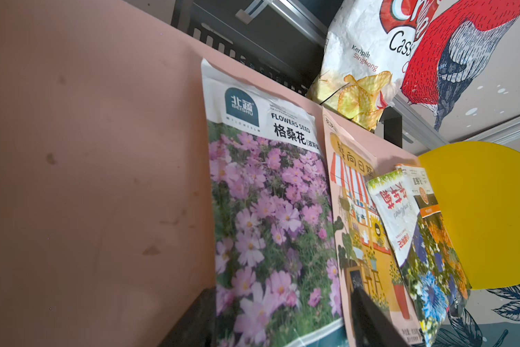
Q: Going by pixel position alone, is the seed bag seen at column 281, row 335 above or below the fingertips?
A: The seed bag seen at column 281, row 335 appears below the fingertips in the image.
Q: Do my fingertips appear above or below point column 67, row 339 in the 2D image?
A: In the 2D image, the fingertips are above point column 67, row 339.
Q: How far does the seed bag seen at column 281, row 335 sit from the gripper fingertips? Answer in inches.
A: Estimated at 0.9 in.
